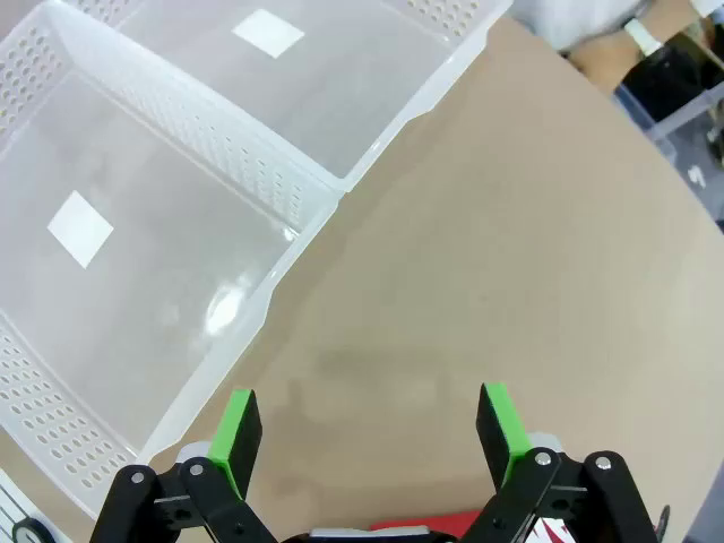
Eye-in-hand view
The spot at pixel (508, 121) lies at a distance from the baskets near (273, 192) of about 0.201 m.
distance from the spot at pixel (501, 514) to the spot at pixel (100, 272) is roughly 0.272 m
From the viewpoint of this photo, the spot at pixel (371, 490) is 0.250 m away.
